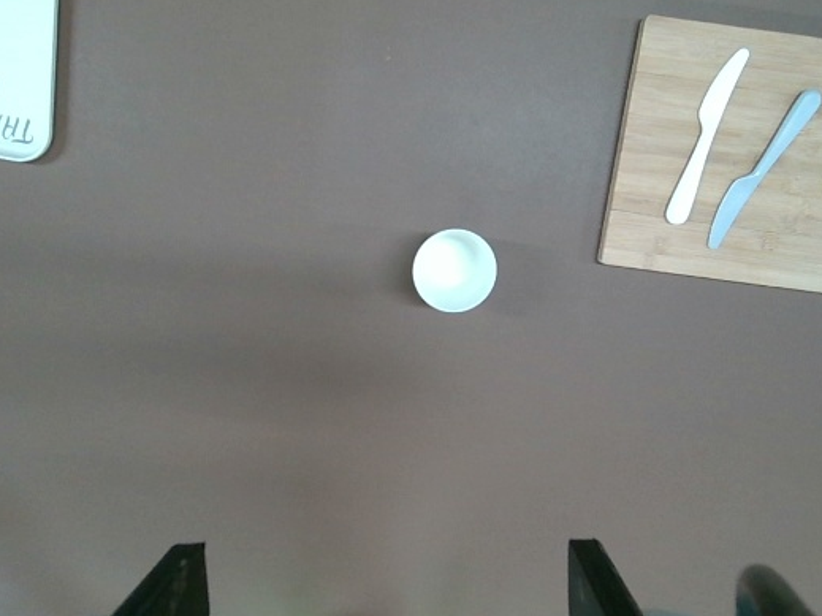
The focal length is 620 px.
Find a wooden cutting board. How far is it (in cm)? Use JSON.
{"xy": [821, 238], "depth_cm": 62.8}
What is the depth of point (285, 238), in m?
0.637
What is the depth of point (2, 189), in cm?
62.7
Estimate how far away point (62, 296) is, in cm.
65.1
